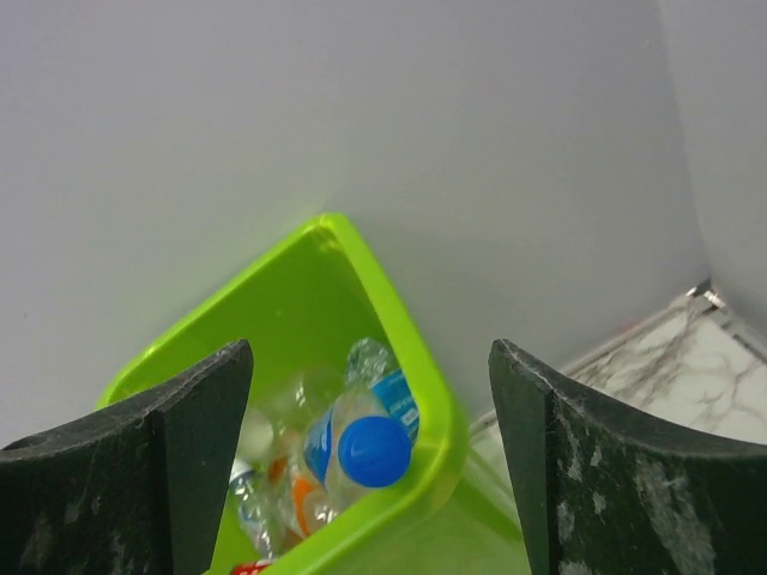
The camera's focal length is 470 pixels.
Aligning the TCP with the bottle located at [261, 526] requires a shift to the left.
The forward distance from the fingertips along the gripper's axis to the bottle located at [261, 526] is 3.6 centimetres.
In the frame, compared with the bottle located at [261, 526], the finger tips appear higher.
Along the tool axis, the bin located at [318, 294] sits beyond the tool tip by 21.6 centimetres.
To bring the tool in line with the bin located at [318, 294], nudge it left.
